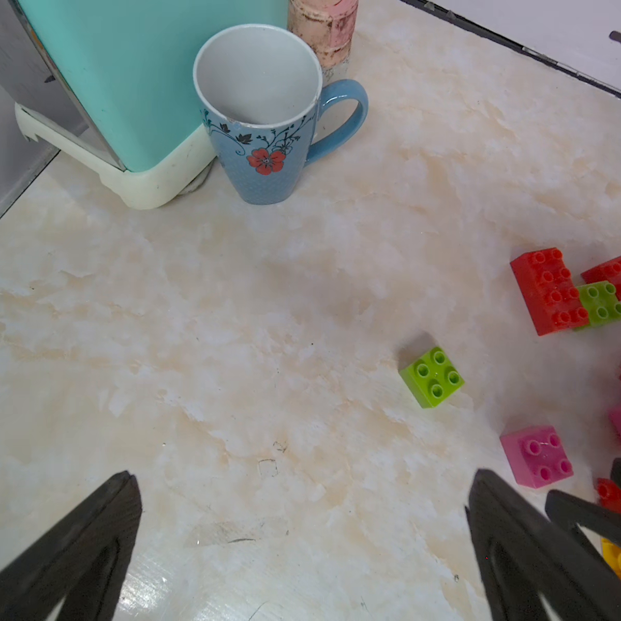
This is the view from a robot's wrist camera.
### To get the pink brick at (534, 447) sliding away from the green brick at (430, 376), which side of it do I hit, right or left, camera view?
left

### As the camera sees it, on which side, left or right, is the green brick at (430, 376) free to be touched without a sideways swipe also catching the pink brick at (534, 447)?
left

